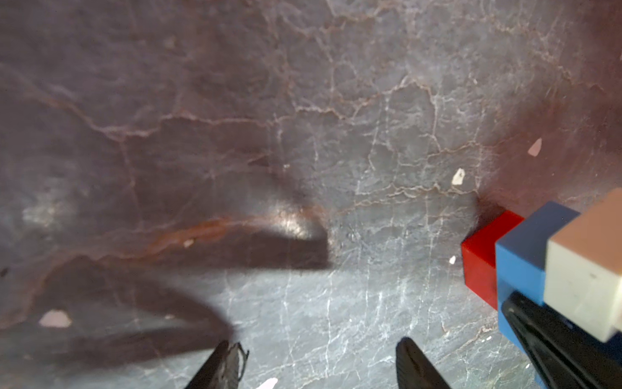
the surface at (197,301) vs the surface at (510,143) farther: the surface at (510,143)
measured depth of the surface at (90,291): 7.8 centimeters
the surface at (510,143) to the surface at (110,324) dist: 16.2 centimeters
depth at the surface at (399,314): 13.9 centimeters
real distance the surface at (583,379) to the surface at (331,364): 9.3 centimeters
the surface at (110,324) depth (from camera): 8.4 centimeters
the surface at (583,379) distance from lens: 9.4 centimeters
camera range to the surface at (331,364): 13.3 centimeters
